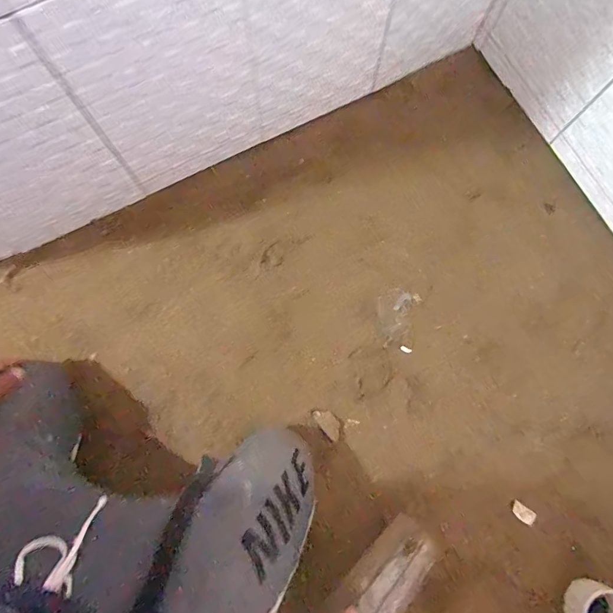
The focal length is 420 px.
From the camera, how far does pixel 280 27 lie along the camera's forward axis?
616 mm

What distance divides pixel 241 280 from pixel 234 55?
1.233 ft

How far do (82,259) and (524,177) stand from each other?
0.908 metres

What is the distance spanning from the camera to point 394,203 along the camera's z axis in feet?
2.738

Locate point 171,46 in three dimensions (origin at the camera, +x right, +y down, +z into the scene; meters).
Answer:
(-0.178, -0.341, 0.550)

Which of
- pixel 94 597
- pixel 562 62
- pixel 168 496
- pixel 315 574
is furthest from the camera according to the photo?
pixel 562 62

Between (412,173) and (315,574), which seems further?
(412,173)

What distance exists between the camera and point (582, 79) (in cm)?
75.4

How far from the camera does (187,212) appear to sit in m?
0.839

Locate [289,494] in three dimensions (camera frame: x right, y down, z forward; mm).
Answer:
(-25, 269, 599)

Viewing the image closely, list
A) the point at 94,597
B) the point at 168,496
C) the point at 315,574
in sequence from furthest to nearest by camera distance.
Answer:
the point at 315,574, the point at 168,496, the point at 94,597

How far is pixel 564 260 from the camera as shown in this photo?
81.3cm

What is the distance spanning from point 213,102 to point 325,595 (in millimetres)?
803

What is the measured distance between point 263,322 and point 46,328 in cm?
41.9

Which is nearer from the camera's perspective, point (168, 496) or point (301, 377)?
point (168, 496)

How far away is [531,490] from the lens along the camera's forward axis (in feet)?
2.454

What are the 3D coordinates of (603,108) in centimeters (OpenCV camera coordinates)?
(52.2, -34.8, 73.5)

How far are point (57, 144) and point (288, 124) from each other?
1.377 feet

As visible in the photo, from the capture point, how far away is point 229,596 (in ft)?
1.639

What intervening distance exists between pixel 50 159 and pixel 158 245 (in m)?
0.246

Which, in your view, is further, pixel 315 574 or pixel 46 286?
pixel 46 286

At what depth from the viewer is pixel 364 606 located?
633mm

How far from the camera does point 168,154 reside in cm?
73.7
